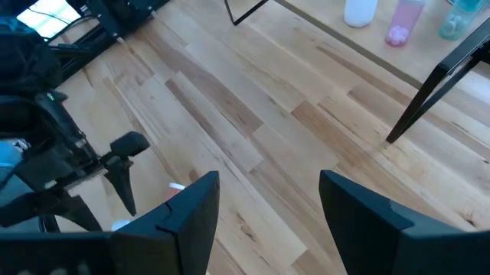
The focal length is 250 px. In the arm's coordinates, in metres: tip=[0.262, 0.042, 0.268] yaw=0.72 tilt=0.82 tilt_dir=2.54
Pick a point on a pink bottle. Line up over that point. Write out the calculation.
Pink bottle: pixel (402, 24)
Spot straight below the gripper: (309, 229)
Error right in the image ≈ 0.122 m
Error up in the image ≈ 0.187 m
Image right, in the arm's axes = (cos(yaw), sin(yaw)) = (cos(0.72), sin(0.72)) = (0.752, 0.659)
Image up, in the arm's axes = (-sin(yaw), cos(yaw)) = (-0.659, 0.752)
Move = error right × image right + error up × image up = 0.122 × (0.752, 0.659) + 0.187 × (-0.659, 0.752) = (-0.031, 0.221) m
Goal = tip + move = (0.262, 0.042) + (-0.031, 0.221) = (0.231, 0.263) m
Distance to move = √((-0.031)² + 0.221²) = 0.223 m
Lined up before moving (within 0.02 m)? 0.223 ≥ 0.02, so no
